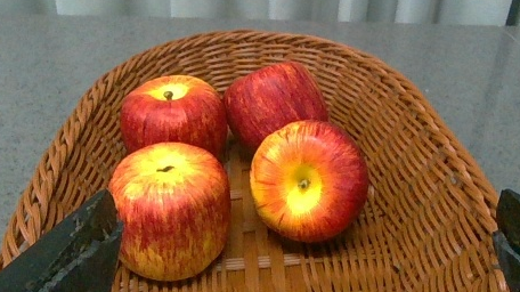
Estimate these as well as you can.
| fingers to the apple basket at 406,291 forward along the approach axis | 83 mm |
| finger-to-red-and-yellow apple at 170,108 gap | 198 mm |
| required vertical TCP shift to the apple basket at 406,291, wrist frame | 141 mm down |
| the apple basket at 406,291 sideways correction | 72 mm to the right |
